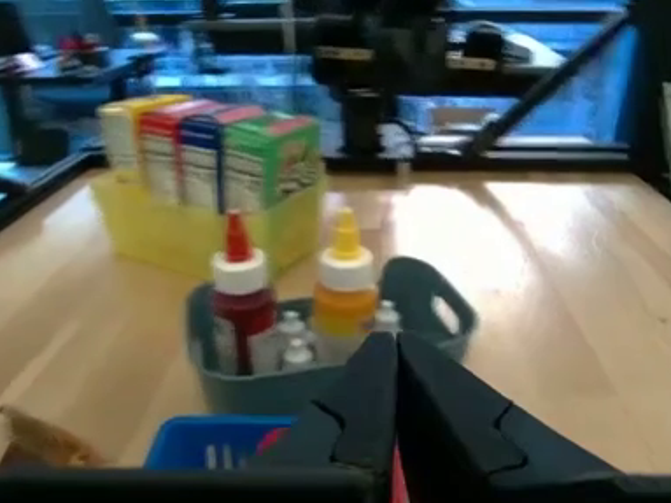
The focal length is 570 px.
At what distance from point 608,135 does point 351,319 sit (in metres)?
0.665

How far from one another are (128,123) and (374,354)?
0.452m

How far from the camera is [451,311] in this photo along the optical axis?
1.169 ft

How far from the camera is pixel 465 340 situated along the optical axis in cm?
29.5

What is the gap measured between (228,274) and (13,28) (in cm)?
212.3

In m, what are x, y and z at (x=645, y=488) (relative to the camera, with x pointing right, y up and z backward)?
(0.019, -0.015, -0.034)

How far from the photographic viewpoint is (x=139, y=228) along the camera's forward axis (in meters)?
0.498

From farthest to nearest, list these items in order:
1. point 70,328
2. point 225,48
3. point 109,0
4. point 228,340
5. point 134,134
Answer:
point 109,0, point 225,48, point 134,134, point 70,328, point 228,340

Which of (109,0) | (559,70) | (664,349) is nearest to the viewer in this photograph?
(664,349)

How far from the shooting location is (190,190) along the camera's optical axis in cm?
47.2

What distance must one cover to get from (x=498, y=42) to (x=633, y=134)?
0.292m

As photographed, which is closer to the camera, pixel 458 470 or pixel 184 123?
pixel 458 470

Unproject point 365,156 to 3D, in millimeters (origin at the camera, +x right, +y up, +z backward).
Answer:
(38, 121, -727)

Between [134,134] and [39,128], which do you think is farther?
[39,128]

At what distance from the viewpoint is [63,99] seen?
286.6 centimetres

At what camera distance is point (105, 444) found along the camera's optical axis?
30.8cm

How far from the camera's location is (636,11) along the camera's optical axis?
0.651 meters

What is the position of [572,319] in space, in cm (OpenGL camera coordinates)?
(17.4, -5.0, -41.4)

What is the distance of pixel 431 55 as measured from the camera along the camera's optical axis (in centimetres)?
50.6

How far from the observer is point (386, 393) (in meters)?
0.078

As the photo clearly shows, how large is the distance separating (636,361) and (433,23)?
34.1cm

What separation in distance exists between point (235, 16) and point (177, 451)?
1.085 m

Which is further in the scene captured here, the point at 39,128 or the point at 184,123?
the point at 39,128
